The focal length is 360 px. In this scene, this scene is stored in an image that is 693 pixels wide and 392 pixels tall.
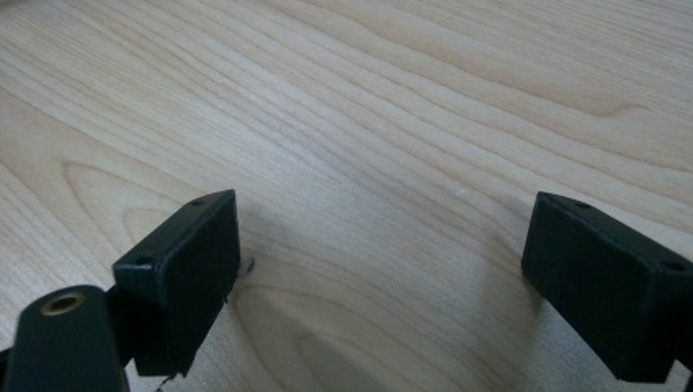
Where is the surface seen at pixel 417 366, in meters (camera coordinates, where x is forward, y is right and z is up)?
(0.090, 0.018, -0.043)

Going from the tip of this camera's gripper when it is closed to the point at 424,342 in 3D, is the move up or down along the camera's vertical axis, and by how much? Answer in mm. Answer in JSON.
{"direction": "down", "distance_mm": 30}

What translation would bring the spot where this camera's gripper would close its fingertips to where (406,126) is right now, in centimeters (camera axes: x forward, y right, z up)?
(1.2, 1.2, 3.3)

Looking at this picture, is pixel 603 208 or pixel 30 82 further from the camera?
pixel 30 82

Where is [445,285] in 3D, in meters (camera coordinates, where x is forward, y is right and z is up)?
(0.099, 0.028, -0.025)

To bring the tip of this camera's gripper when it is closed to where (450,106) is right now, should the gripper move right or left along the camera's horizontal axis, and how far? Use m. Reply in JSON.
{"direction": "right", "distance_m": 0.029}

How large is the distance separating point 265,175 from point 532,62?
0.366 feet

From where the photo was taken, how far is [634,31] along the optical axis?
146 mm

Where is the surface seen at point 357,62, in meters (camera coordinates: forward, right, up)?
(0.139, 0.005, 0.053)

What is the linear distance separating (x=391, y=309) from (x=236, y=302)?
4.3cm

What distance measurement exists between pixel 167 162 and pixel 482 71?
0.120 m

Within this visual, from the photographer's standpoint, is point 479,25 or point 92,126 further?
point 479,25

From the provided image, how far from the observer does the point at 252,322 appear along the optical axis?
0.095 meters

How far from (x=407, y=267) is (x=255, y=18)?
4.82 inches

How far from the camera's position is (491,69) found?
13.7 cm

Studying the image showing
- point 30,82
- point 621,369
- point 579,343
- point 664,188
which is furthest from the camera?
point 30,82

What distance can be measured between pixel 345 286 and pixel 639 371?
0.064 metres

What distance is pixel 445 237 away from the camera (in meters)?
0.106

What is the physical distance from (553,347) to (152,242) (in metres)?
0.099

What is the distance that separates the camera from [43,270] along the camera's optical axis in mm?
102

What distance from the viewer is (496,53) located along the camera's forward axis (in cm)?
14.1

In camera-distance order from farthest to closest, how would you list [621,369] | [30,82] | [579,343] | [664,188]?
[30,82] > [664,188] > [579,343] > [621,369]

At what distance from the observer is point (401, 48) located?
14.2 centimetres

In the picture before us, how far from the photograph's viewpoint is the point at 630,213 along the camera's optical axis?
10.9 centimetres

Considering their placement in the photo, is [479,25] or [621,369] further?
[479,25]

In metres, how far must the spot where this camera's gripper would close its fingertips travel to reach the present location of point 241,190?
0.044

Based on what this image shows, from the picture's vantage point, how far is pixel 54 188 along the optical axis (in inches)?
4.50
